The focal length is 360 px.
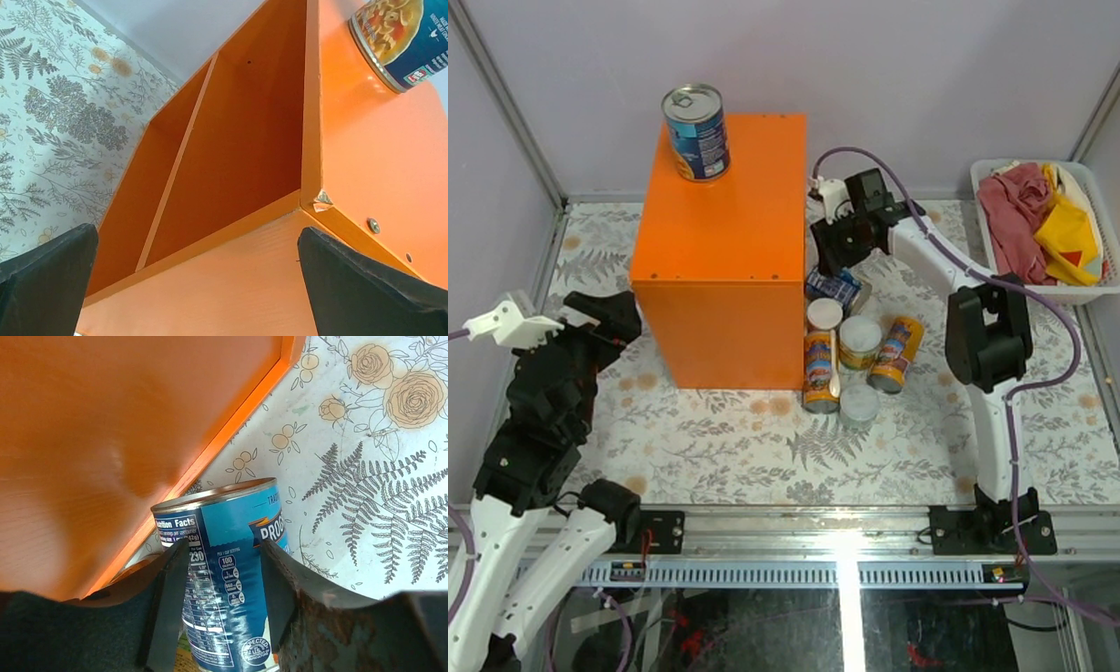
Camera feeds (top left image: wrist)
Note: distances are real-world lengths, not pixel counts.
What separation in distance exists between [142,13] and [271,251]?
0.591 metres

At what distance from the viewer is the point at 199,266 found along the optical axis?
0.207 metres

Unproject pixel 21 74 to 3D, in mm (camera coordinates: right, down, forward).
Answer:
(-281, -130, 479)

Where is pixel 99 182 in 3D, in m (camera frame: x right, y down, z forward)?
(-0.173, 0.020, 0.483)

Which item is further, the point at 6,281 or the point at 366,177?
the point at 366,177

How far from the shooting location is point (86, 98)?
53.7cm

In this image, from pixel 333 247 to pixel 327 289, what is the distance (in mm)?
13

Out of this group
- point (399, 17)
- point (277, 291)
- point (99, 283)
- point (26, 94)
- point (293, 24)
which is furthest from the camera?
point (26, 94)

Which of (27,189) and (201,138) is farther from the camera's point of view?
(27,189)

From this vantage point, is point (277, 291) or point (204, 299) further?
point (204, 299)

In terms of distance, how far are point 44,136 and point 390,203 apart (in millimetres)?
425

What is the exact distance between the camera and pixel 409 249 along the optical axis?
18.6 centimetres

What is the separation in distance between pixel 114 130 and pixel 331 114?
16.37 inches

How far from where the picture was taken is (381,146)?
23.1 cm

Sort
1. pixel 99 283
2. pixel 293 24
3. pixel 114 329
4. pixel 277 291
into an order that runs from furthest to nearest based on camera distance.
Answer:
pixel 293 24
pixel 99 283
pixel 114 329
pixel 277 291

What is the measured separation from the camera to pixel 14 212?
389 millimetres

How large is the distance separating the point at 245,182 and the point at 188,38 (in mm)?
390

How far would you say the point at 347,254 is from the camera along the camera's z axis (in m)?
0.108

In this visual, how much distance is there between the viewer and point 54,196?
1.408 feet

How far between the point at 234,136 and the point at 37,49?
337 mm

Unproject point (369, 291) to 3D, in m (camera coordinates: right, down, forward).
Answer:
(0.034, 0.029, 0.084)

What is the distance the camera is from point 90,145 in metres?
0.501

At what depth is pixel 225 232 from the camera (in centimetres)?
18.9
